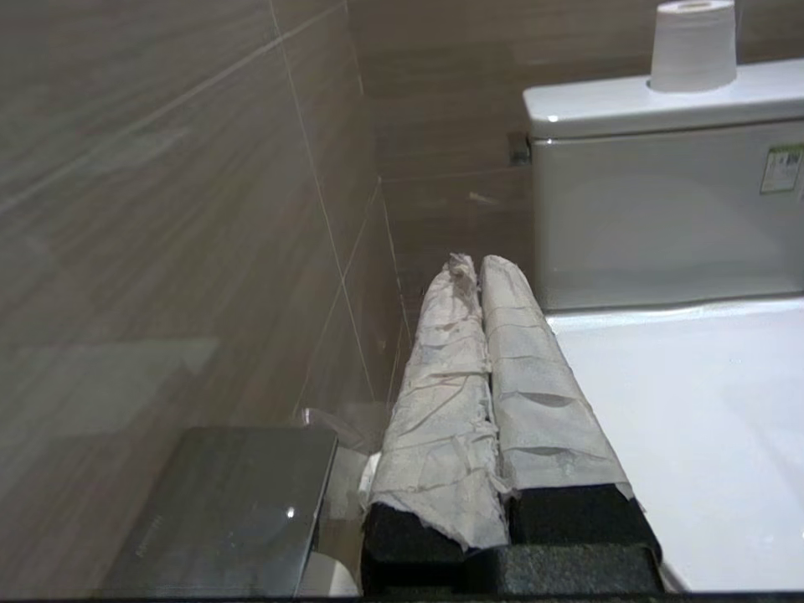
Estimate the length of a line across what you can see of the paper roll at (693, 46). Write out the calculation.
Actual size ≈ 9.9 cm
Edge pixels: (653, 46), (735, 46)
Apparent size = 735 - 653 = 82 px
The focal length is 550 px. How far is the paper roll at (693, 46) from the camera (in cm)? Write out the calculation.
Depth = focal length * actual size / apparent size = 550 * 9.9 / 82 = 66.4 cm
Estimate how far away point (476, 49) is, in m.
0.882
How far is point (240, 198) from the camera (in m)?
0.466
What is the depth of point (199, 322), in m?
0.392
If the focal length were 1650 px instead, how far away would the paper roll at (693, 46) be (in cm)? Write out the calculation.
Depth = focal length * actual size / apparent size = 1650 * 9.9 / 82 = 199.2 cm
